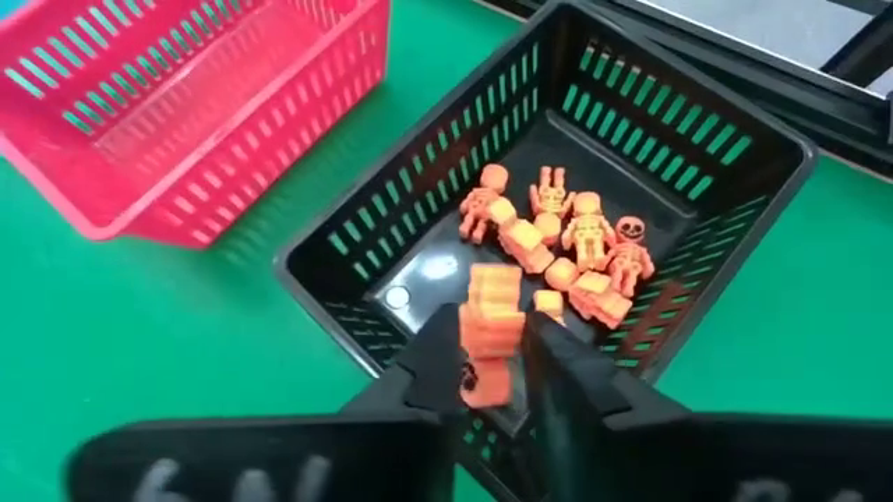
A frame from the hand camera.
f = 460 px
Which half of the picture would contain the orange skeleton @ (588,234), left or right, after a flip that keeps the top and bottom edges where they are? Answer: left
Should a planner that only sees the right half of the picture be able to grasp the orange skeleton @ (588,234)? Answer: yes
